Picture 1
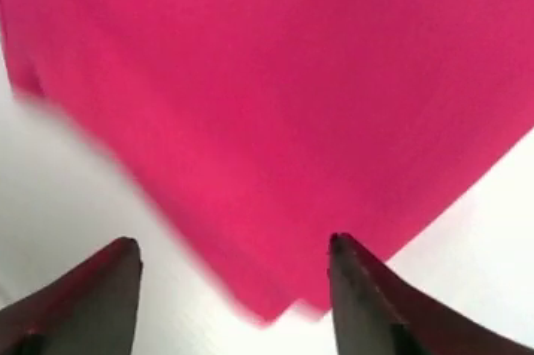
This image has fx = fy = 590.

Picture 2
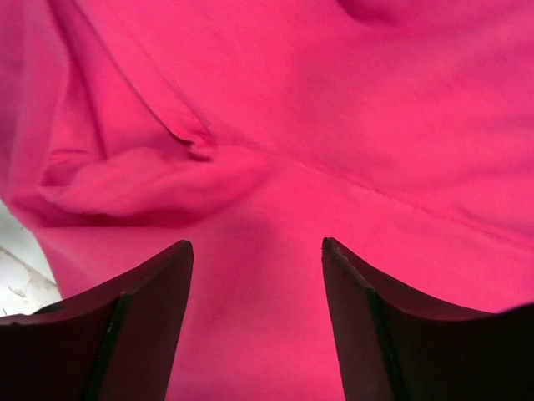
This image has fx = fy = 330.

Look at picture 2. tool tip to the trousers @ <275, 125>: 113 millimeters
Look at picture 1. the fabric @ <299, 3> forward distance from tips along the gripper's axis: 192 millimeters
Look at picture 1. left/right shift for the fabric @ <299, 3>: 30 millimeters right
